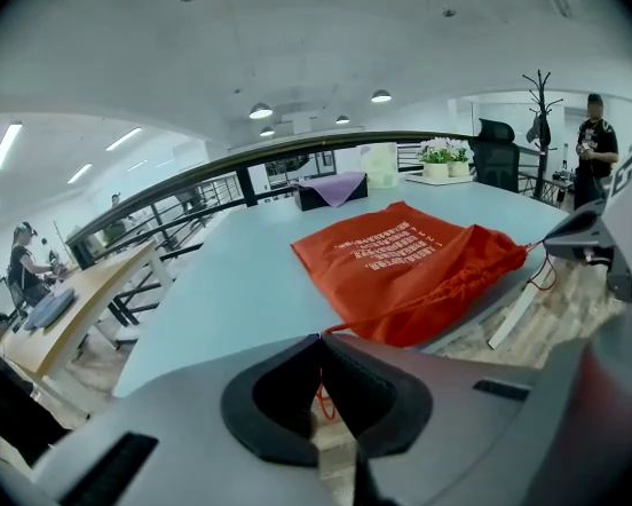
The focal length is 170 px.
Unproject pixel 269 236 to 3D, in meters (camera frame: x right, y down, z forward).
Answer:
(-0.114, -0.041, 0.417)

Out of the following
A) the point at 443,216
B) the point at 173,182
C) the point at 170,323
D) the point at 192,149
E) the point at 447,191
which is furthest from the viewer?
the point at 192,149

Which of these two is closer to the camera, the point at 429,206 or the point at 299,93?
the point at 429,206

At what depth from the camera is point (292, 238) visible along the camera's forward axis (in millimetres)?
383

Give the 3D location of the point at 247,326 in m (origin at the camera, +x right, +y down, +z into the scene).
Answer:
(-0.080, 0.088, 0.188)

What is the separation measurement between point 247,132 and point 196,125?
249.6cm

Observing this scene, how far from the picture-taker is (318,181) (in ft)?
1.815

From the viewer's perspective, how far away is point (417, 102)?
328.8 centimetres

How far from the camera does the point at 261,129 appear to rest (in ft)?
16.414

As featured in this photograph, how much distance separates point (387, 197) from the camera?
21.44 inches

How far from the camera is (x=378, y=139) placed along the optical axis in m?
0.815

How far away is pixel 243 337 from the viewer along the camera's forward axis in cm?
17.6

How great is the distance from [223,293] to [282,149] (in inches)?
29.98

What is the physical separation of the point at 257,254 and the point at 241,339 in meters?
0.196

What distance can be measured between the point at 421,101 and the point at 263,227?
556.1 cm

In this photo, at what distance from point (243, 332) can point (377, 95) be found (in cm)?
510.5

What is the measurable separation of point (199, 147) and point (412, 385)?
18.770 ft

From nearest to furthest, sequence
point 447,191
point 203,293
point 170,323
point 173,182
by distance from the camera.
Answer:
point 170,323 → point 203,293 → point 447,191 → point 173,182

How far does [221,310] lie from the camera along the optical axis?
0.217 meters

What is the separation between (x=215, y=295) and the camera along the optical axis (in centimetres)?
24.7

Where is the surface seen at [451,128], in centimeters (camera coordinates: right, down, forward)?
(329.6, -300.1, 297.4)

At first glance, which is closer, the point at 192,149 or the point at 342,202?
the point at 342,202

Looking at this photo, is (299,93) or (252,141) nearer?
(299,93)
